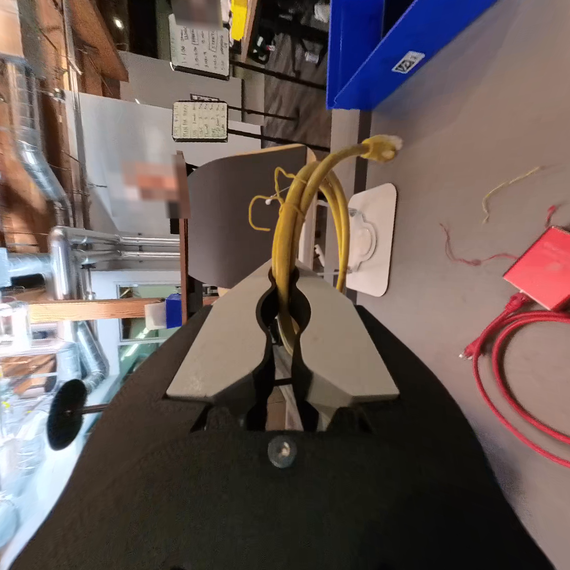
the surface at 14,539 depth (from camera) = 2.54 m
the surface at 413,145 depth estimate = 0.41 m
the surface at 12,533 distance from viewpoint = 2.24 m
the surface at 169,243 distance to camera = 4.18 m
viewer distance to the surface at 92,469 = 0.05 m
